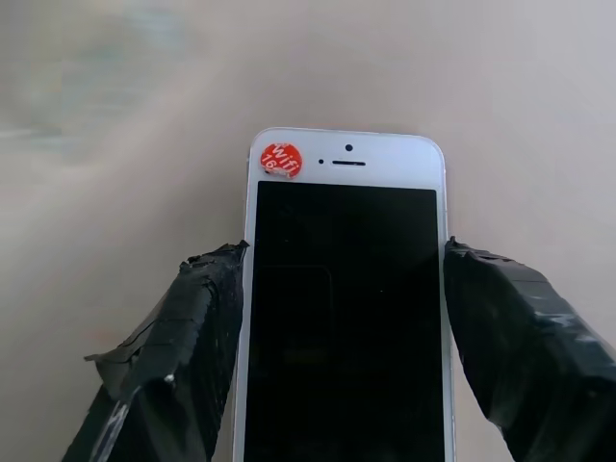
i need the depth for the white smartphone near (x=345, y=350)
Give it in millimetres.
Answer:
96mm
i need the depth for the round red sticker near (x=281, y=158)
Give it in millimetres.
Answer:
108mm
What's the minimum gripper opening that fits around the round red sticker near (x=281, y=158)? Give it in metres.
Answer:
0.012m
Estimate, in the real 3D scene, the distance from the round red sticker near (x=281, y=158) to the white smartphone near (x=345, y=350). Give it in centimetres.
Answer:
5.5cm
